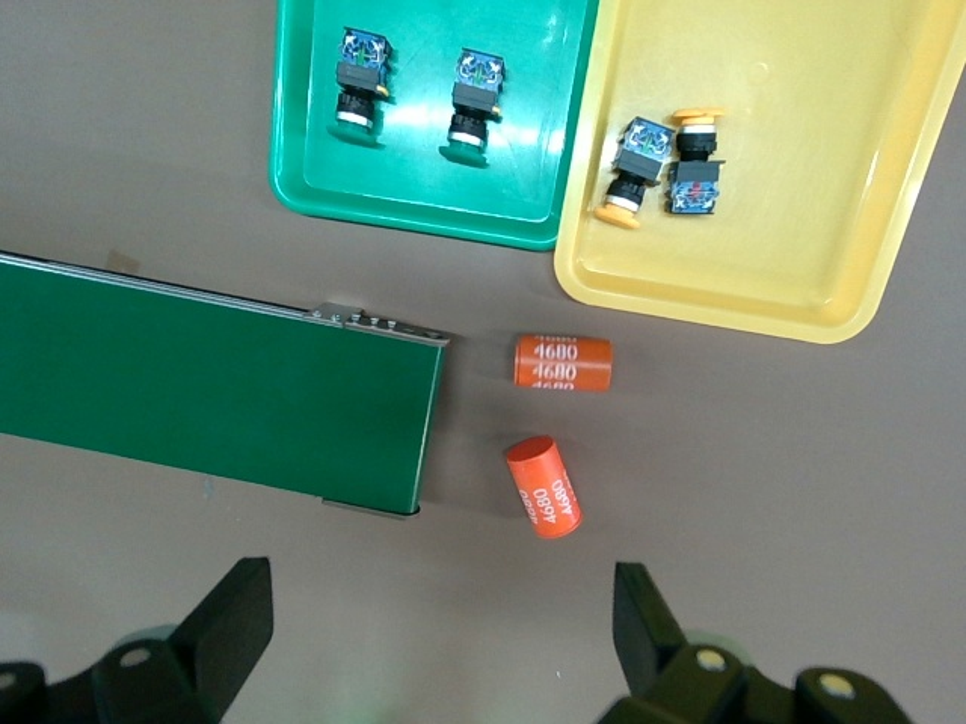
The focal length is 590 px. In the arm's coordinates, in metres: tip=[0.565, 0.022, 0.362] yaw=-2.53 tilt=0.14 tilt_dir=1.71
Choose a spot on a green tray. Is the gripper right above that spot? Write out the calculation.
Green tray: pixel (397, 184)
Where the gripper would land: (496, 333)
Offset right in the picture ~ -0.081 m
Offset up in the picture ~ 0.129 m
Picture right, in the arm's axes = (cos(yaw), sin(yaw)) = (cos(-2.53), sin(-2.53)) = (-0.819, -0.574)
Picture up, in the arm's axes = (-sin(yaw), cos(yaw)) = (0.574, -0.819)
Move = offset right * picture right + offset up * picture up = -0.081 * (-0.819, -0.574) + 0.129 * (0.574, -0.819) = (0.140, -0.059) m
Target = tip + move = (0.565, 0.022) + (0.140, -0.059) = (0.705, -0.037) m
Distance to move = sqrt(0.140**2 + (-0.059)**2) = 0.152 m
Lined up (within 0.02 m)? 0.152 >= 0.02, so no
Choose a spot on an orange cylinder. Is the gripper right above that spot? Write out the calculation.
Orange cylinder: pixel (535, 460)
Where the gripper would land: (496, 333)
Offset right in the picture ~ 0.034 m
Offset up in the picture ~ -0.105 m
Picture right, in the arm's axes = (cos(yaw), sin(yaw)) = (cos(-2.53), sin(-2.53)) = (-0.819, -0.574)
Picture up, in the arm's axes = (-sin(yaw), cos(yaw)) = (0.574, -0.819)
Move = offset right * picture right + offset up * picture up = 0.034 * (-0.819, -0.574) + (-0.105) * (0.574, -0.819) = (-0.088, 0.066) m
Target = tip + move = (0.565, 0.022) + (-0.088, 0.066) = (0.477, 0.088) m
Distance to move = sqrt((-0.088)**2 + 0.066**2) = 0.110 m
Lined up (within 0.02 m)? 0.110 >= 0.02, so no
